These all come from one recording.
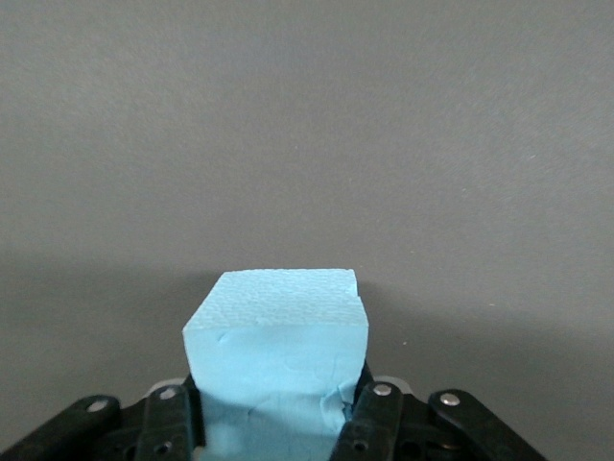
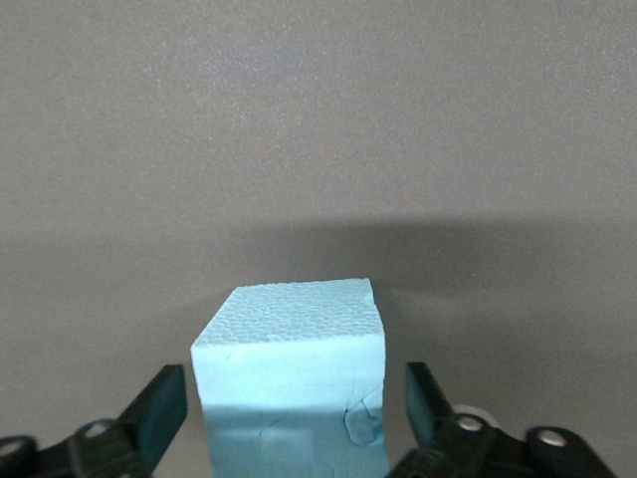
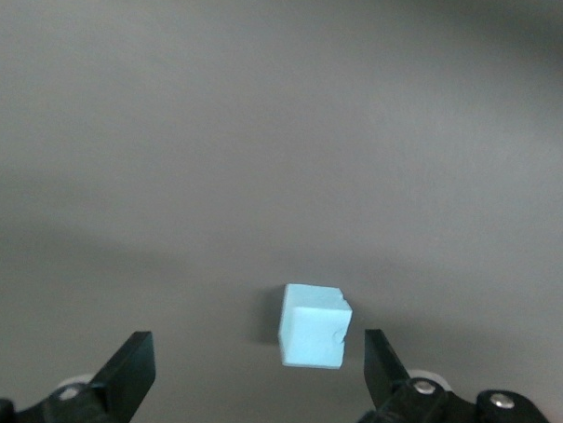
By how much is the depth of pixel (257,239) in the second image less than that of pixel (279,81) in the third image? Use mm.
197mm
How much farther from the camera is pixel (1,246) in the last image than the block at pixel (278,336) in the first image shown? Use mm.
254mm
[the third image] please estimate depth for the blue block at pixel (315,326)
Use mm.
340mm
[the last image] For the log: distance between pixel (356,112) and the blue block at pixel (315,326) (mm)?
216mm
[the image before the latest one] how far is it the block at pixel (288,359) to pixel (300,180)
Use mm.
74mm
